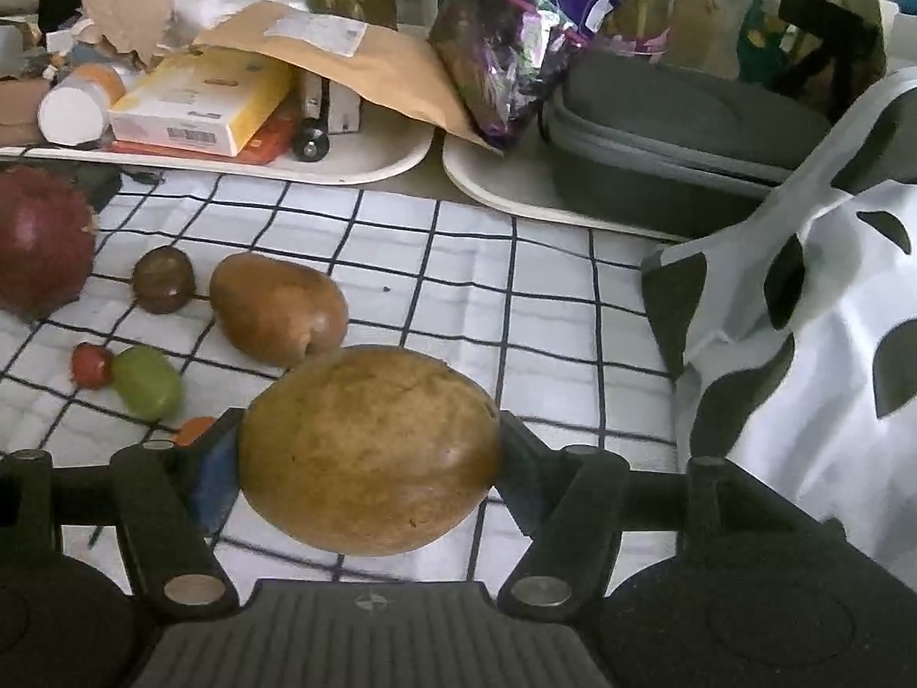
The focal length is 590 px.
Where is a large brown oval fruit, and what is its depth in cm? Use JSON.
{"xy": [370, 451], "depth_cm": 11.2}
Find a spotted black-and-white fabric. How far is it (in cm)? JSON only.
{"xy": [834, 333], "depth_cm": 17.4}
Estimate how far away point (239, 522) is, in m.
0.20
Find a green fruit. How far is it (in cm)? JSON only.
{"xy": [147, 383], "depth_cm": 22.7}
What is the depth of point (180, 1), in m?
0.44
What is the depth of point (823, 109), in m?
0.34
